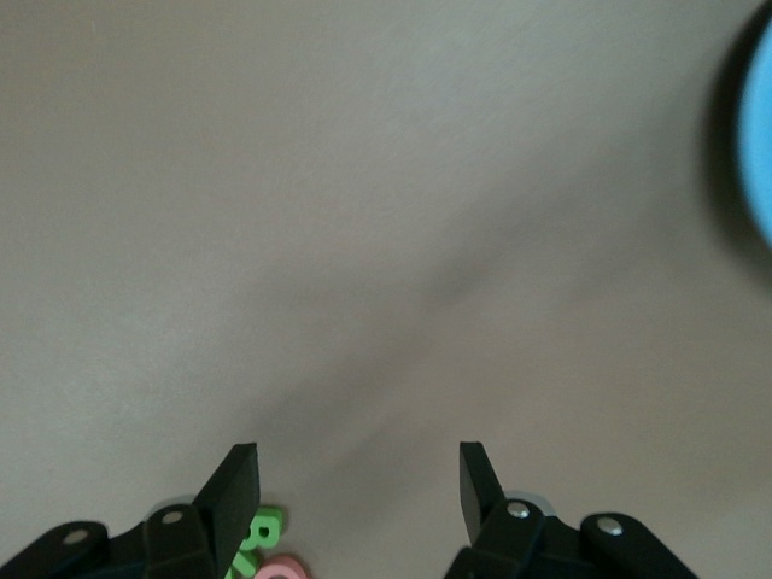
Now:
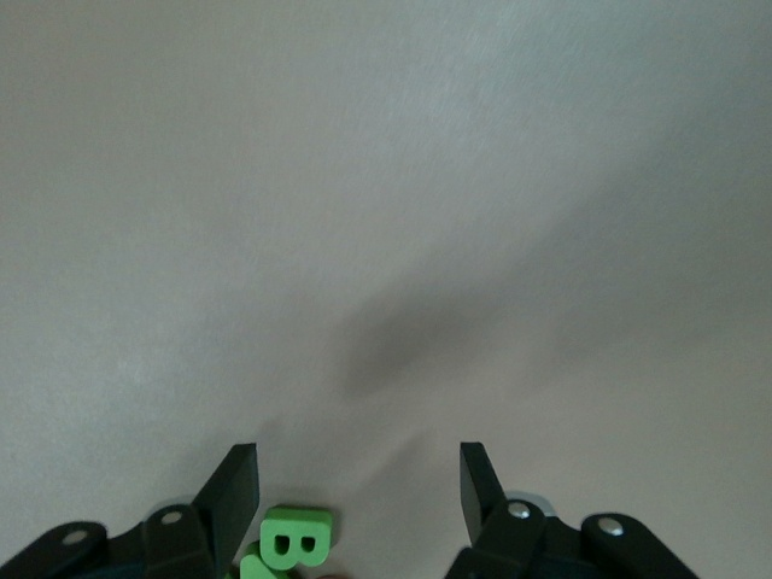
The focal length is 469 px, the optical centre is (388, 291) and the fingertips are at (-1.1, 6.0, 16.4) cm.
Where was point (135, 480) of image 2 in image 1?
[137, 478]
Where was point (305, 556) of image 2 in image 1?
[262, 540]
